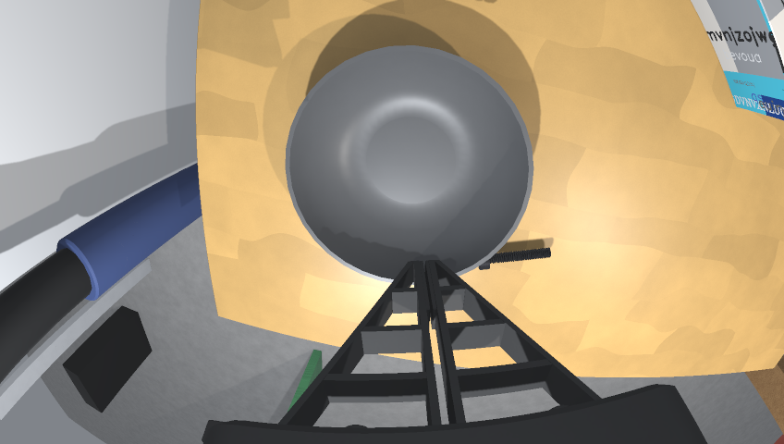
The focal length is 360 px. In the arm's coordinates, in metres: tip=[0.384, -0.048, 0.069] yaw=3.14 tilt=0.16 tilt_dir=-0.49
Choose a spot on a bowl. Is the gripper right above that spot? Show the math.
Bowl: at (409, 162)
Going straight down, the gripper lands at: (432, 169)
Offset right in the picture ≈ -0.015 m
Offset up in the picture ≈ 0.004 m
Picture right, in the arm's axes = (cos(yaw), sin(yaw)) = (cos(3.14), sin(3.14)) = (-1.000, 0.002)
Picture up, in the arm's axes = (-sin(yaw), cos(yaw)) = (-0.002, -1.000)
Move = offset right · picture right + offset up · picture up = -0.015 · (-1.000, 0.002) + 0.004 · (-0.002, -1.000) = (0.015, -0.004) m
New position = tip + move = (0.384, -0.048) + (0.015, -0.004) = (0.399, -0.052) m
Length of the move = √(0.015² + (-0.004)²) = 0.016 m
Lined up (within 0.02 m)? 0.016 < 0.02, so yes
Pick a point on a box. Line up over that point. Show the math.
Box: at (746, 52)
Going straight down, the gripper lands at: (432, 169)
Offset right in the picture ≈ 0.219 m
Offset up in the picture ≈ 0.105 m
Picture right, in the arm's axes = (cos(yaw), sin(yaw)) = (cos(3.14), sin(3.14)) = (-1.000, 0.002)
Picture up, in the arm's axes = (-sin(yaw), cos(yaw)) = (-0.002, -1.000)
Move = offset right · picture right + offset up · picture up = 0.219 · (-1.000, 0.002) + 0.105 · (-0.002, -1.000) = (-0.219, -0.105) m
New position = tip + move = (0.384, -0.048) + (-0.219, -0.105) = (0.165, -0.153) m
Length of the move = √((-0.219)² + (-0.105)²) = 0.243 m
Lined up already (within 0.02 m)? 0.243 ≥ 0.02, so no
